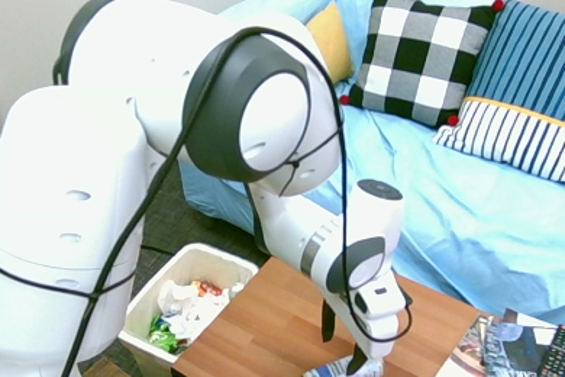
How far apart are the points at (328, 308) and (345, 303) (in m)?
0.081
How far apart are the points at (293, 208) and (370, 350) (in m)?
0.255
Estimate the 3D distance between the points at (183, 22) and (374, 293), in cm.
53.1
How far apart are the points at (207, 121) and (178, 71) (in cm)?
4.4
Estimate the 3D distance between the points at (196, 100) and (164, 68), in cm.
4.0
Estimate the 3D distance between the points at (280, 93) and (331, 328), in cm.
68.0
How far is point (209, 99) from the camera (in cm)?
38.9
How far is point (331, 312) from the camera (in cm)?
100.8
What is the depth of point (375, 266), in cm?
79.9
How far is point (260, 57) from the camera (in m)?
0.393
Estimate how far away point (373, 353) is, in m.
0.883
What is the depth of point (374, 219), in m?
0.787
